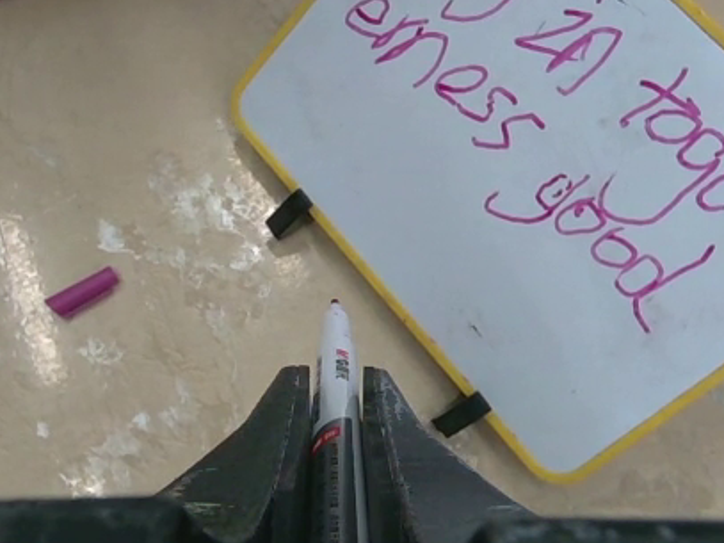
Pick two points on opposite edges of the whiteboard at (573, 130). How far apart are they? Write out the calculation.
Actual size ≈ 20.8 cm
Edges: (384, 296), (703, 17)
Size in the image = sqrt((703 - 384)^2 + (296 - 17)^2) = 424 px
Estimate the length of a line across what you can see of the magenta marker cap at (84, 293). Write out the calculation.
Actual size ≈ 4.1 cm
Edges: (54, 309), (119, 276)
Size in the image = sqrt((119 - 54)^2 + (309 - 276)^2) = 73 px
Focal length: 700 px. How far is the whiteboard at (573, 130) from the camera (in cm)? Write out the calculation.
Distance from the camera = focal length * actual size / size in the image = 700 * 20.8 / 424 = 34.3 cm
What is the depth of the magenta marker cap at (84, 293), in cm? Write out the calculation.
Distance from the camera = focal length * actual size / size in the image = 700 * 4.1 / 73 = 39.3 cm
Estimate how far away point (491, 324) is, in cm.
37.8
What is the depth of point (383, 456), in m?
0.096
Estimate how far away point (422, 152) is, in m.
0.381
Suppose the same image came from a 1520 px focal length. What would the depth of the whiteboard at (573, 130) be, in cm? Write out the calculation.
Distance from the camera = focal length * actual size / size in the image = 1520 * 20.8 / 424 = 74.6 cm
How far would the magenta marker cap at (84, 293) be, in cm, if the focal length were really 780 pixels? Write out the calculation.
Distance from the camera = focal length * actual size / size in the image = 780 * 4.1 / 73 = 43.8 cm
